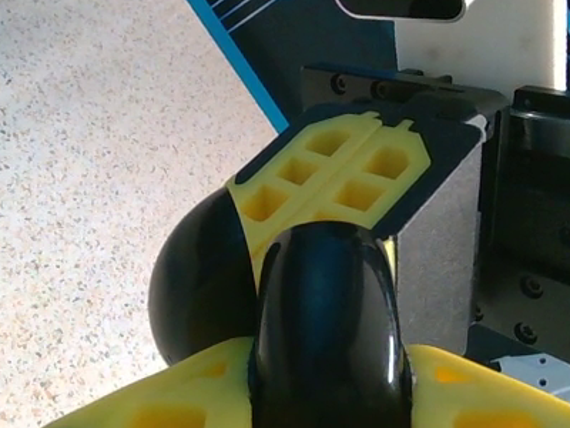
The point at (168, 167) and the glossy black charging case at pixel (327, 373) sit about 425 mm from each other.
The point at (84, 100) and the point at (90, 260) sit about 132 mm from each other.
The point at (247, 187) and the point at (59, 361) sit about 239 mm from each other.
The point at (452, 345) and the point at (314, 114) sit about 69 mm from each other.
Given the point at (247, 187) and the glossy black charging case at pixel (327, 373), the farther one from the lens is the point at (247, 187).
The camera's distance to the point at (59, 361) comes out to 322 mm.
